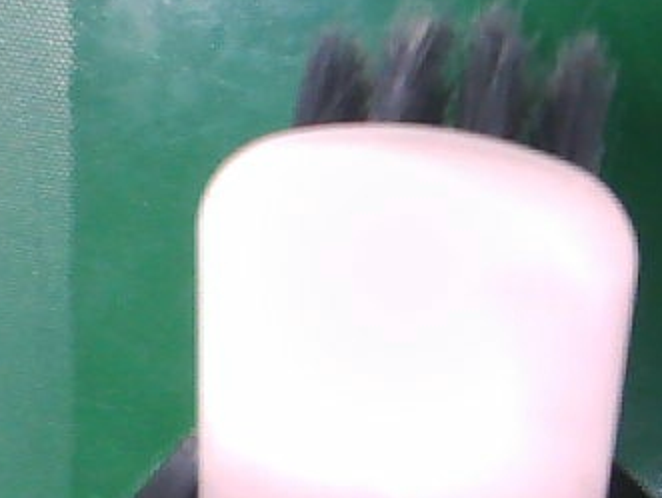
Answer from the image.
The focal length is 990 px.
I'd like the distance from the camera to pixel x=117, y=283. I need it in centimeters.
21.3 cm
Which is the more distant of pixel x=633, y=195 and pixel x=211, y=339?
Pixel x=633, y=195
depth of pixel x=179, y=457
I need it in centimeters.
11.6 cm
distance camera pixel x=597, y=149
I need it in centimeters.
17.4 cm
